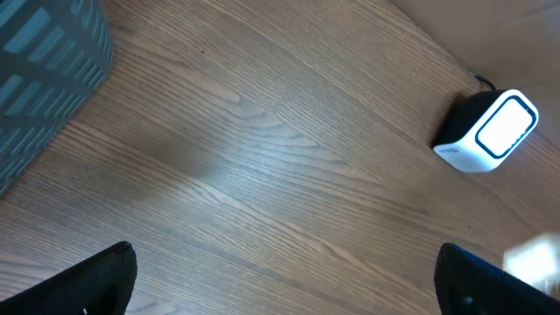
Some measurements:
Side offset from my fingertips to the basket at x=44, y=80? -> Left: 164 mm
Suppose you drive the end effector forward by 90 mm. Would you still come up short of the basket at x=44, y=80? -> Yes
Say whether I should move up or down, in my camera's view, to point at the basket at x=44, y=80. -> Up
